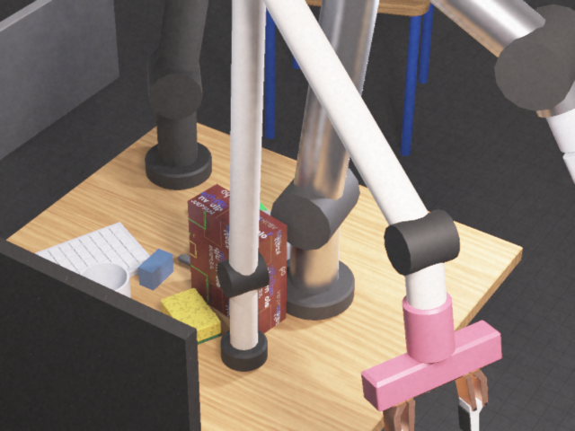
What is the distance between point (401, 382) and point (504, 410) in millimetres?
1549

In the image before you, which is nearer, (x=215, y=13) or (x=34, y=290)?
(x=34, y=290)

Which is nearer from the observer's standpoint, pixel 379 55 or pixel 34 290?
pixel 34 290

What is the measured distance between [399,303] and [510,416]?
0.840 metres

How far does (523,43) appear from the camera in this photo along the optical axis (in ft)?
5.732

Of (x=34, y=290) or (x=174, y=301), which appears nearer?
(x=34, y=290)

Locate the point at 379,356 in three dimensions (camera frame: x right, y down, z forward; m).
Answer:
(0.143, 0.220, 2.106)

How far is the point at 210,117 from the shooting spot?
384.9 cm

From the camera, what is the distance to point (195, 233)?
6.993 feet

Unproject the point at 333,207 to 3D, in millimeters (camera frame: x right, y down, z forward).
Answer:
(70, -12, 2055)

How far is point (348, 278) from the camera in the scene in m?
2.200

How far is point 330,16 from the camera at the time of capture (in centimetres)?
185.3

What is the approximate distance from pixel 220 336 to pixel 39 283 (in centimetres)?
70.1

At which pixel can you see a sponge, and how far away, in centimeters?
(193, 313), 213.3 centimeters

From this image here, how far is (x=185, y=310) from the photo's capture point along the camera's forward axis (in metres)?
2.140

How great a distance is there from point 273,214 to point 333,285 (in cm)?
18.0

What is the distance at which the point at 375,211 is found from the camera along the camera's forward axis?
2.400m

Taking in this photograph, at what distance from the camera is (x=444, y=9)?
5.855 feet
